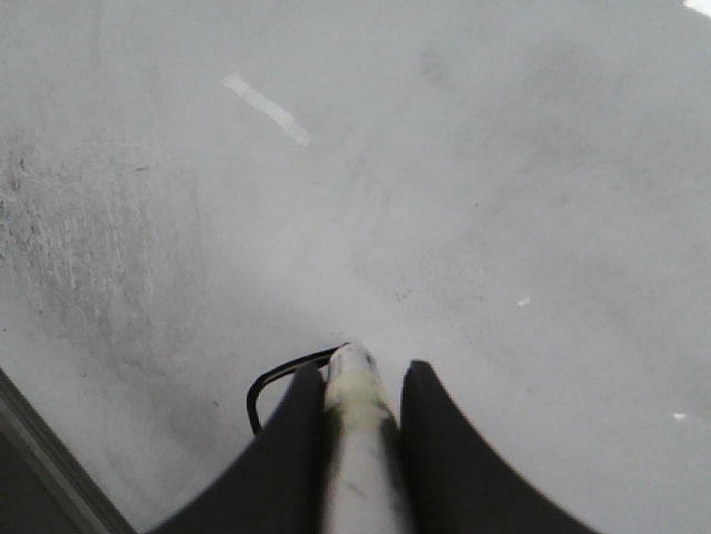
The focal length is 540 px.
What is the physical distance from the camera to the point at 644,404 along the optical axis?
0.163 metres

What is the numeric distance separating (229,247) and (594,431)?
14.3cm

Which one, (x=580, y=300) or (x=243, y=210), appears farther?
(x=243, y=210)

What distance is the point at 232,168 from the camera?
212 millimetres

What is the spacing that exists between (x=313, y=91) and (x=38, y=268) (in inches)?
5.98

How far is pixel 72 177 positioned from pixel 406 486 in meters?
0.216

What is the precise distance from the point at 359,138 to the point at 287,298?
65 mm

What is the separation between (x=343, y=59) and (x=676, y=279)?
0.130 m

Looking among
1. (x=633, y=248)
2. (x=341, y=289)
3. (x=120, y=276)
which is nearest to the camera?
(x=633, y=248)

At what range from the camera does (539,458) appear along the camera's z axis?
17.3cm

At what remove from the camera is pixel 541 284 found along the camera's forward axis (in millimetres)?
173

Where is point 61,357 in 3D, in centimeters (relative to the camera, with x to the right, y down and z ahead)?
(-13.2, 4.5, 24.3)

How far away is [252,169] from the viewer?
20.9 centimetres

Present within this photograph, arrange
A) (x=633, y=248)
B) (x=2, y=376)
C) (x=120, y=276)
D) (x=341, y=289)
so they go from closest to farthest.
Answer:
1. (x=633, y=248)
2. (x=341, y=289)
3. (x=120, y=276)
4. (x=2, y=376)

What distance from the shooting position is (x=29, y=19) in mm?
249

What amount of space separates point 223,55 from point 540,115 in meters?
0.122

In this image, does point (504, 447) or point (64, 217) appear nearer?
point (504, 447)

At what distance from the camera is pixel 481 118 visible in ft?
0.589

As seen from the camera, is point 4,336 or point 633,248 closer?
point 633,248

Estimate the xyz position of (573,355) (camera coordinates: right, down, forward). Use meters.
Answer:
(0.066, 0.031, 0.170)

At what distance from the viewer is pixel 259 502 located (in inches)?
2.63

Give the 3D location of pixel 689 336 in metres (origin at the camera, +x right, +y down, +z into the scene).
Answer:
(0.095, 0.023, 0.159)

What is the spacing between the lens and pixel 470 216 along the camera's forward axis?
0.593 feet
